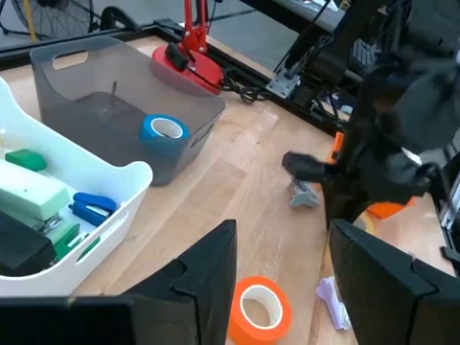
| range to the glossy stapler near (2, 195) from gripper tips (m) | 0.23 |
